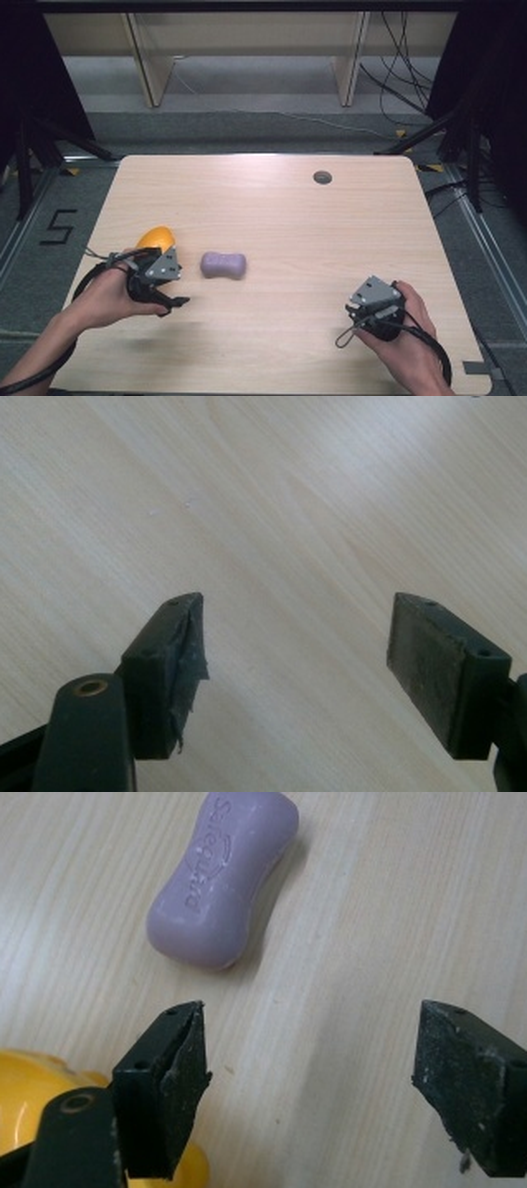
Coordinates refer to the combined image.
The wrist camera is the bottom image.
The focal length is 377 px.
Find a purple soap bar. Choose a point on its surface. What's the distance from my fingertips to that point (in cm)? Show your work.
Where the fingertips would meet: pixel (313, 1024), depth: about 11.4 cm
Purple soap bar: pixel (224, 875), depth: about 16.7 cm
Forward = object depth - fingertip depth = 16.7 - 11.4 = 5.3 cm
Right of the fingertips: about -3.5 cm
Down from the fingertips: about -6.3 cm
Straight-line distance = sqrt(forward^2 + right^2 + down^2) = sqrt(5.3^2 + (-3.5)^2 + (-6.3)^2) = 8.9 cm
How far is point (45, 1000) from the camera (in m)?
0.21
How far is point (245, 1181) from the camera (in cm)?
16.3
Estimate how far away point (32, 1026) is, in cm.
20.6
